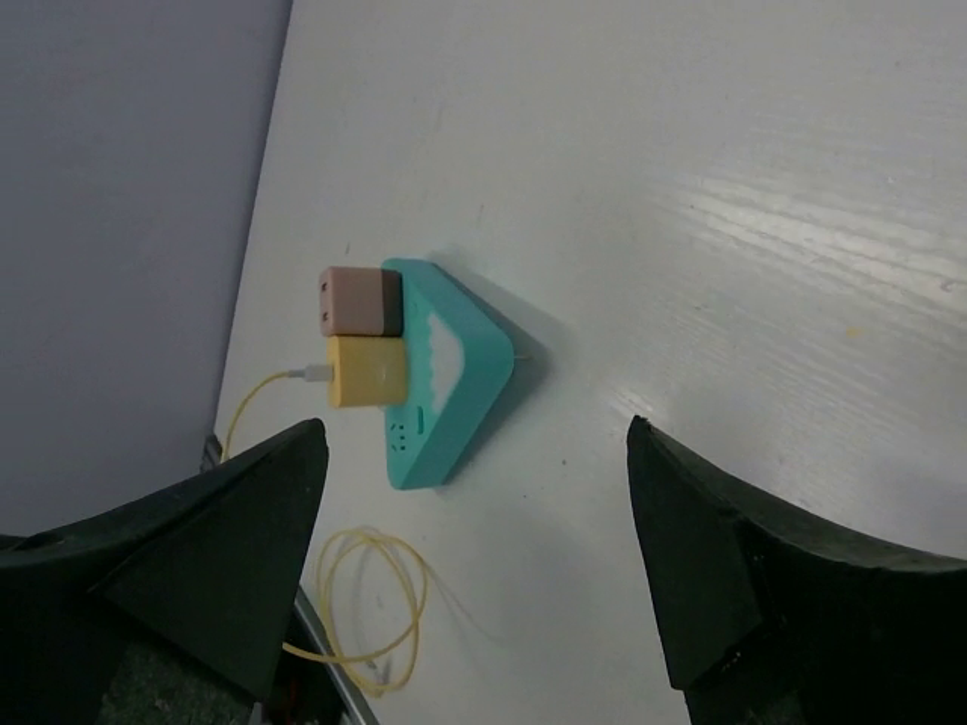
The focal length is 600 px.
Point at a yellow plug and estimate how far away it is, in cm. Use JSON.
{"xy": [367, 363], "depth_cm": 34.9}
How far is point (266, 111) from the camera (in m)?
0.62
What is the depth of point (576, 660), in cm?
30.9
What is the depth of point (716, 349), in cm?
25.4
